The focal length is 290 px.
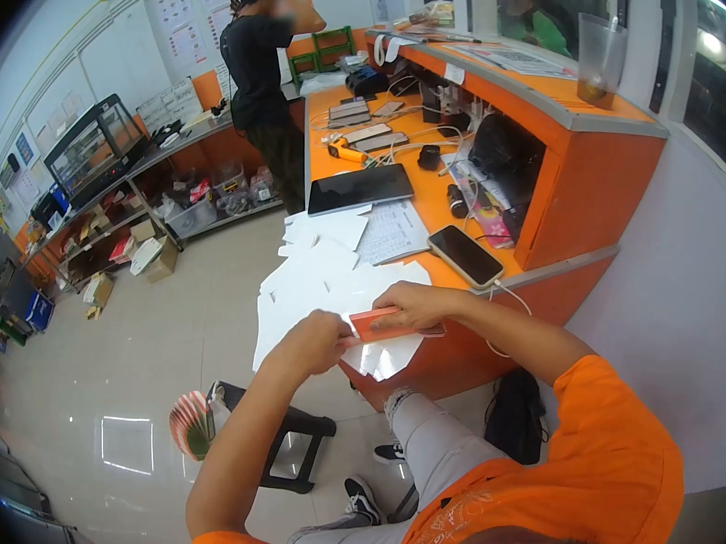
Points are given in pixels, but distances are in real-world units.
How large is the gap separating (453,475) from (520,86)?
28.95 inches

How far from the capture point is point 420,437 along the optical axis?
58.2 cm

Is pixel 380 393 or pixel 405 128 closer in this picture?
pixel 380 393

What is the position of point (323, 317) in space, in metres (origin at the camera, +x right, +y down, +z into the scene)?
(-0.052, 0.060, 0.370)

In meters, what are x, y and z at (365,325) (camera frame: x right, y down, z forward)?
(0.003, 0.082, 0.438)

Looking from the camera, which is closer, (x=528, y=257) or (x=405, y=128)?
(x=528, y=257)

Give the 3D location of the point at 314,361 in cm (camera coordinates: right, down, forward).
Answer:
(-6.0, 11.0, 33.7)

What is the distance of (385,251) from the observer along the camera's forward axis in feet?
1.824

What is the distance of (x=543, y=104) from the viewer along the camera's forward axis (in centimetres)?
28.2

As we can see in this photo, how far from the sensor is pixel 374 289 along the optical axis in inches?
20.29

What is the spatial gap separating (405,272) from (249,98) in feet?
3.466

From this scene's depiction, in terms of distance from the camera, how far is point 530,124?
0.333 m

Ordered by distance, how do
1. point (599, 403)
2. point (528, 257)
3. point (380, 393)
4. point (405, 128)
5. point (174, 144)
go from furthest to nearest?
point (174, 144), point (405, 128), point (380, 393), point (528, 257), point (599, 403)

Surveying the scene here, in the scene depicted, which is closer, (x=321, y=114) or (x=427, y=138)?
(x=427, y=138)

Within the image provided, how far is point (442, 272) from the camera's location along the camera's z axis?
1.664 feet

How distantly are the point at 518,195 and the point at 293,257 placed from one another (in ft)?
1.588

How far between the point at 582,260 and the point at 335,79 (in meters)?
1.618

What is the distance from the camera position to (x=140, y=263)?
5.438 ft

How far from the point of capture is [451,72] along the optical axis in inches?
19.37

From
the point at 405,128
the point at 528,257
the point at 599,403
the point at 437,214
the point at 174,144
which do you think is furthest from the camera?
the point at 174,144

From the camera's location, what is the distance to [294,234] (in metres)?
0.623

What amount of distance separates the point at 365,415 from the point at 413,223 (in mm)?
905

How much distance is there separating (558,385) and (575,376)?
0.036 meters
